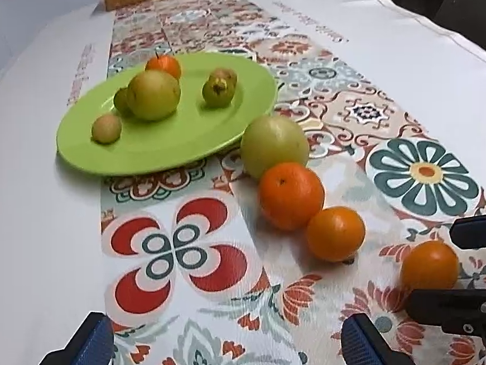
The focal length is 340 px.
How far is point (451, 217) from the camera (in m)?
0.206
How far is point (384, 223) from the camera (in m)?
0.211
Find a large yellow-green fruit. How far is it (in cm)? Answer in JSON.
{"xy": [273, 140], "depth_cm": 21.9}
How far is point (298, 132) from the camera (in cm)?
22.6
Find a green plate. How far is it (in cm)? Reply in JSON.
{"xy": [195, 132], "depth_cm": 29.1}
